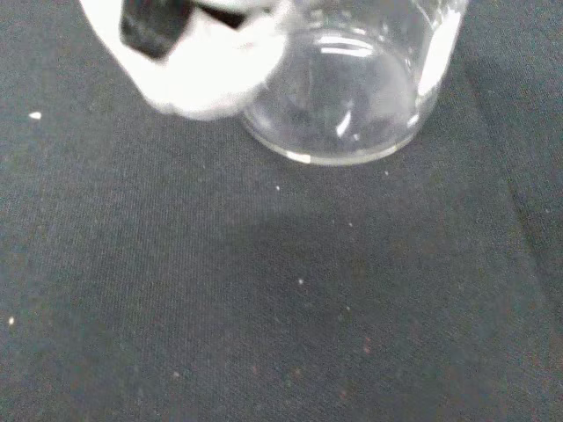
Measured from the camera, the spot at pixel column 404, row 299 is 143 mm away.
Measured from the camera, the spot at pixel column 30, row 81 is 179 mm away.
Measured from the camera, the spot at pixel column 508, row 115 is 180 mm away.
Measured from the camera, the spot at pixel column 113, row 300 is 141 mm away.
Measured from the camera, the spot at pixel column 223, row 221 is 154 mm away.
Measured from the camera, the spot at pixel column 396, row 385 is 131 mm away.
